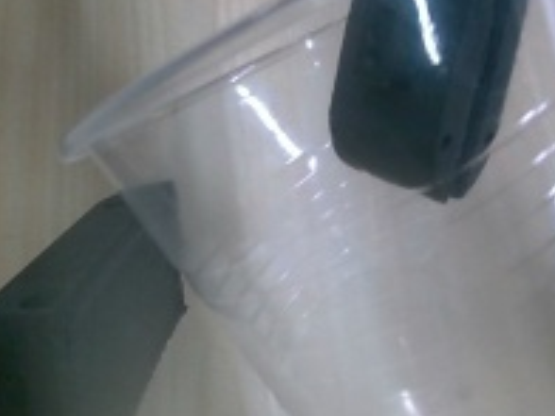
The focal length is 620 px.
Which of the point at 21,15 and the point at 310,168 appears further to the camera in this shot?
the point at 21,15

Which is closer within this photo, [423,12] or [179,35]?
[423,12]

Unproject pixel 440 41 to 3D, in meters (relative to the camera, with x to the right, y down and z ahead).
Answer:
(0.025, -0.025, 0.089)

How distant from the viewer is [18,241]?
0.601 ft

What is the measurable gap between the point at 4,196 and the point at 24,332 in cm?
12.9

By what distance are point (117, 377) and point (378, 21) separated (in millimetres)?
61

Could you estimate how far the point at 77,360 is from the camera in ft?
0.238

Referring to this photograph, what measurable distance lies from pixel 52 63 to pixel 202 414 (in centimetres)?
12.2

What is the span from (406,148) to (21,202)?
0.433ft

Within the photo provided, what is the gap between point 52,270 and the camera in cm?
7.9

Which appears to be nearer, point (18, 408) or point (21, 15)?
point (18, 408)

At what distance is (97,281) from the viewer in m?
0.077

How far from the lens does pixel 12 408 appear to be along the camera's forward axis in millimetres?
73

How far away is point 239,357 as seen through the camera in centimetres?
18.5

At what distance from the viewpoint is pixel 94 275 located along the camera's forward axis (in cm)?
7.7

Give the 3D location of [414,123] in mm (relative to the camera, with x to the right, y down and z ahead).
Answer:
(21, -13, 93)

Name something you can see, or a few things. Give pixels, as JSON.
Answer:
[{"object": "cup", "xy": [397, 304]}]

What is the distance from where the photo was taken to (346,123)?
0.095 m
